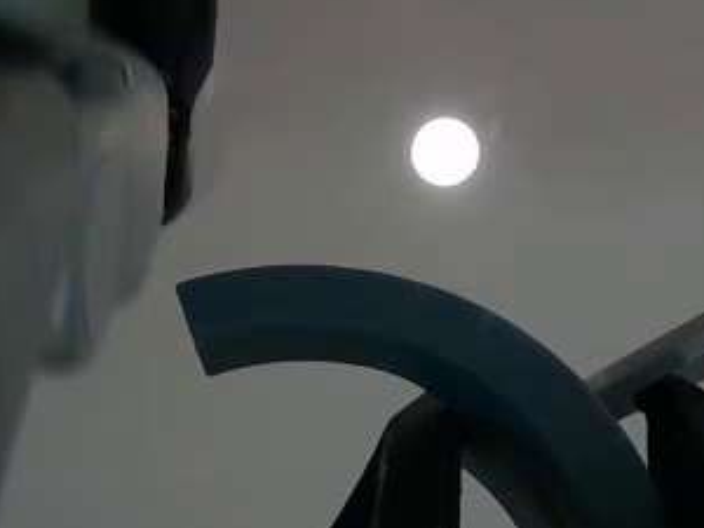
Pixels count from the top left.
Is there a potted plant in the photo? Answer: No, there is no potted plant in view.
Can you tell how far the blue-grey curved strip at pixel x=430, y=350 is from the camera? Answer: about 9.3 cm
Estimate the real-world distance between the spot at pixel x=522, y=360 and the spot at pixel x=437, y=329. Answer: about 0.9 cm
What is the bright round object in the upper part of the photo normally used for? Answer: It looks like a ceiling light, which is used to light up a room.
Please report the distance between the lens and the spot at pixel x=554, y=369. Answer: about 9.2 cm
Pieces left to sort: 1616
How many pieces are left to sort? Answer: There are 1616 pieces left to sort.
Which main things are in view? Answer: A curved blue-grey piece, a bright round light, black gripper parts, a grey bar and a blurry pale object
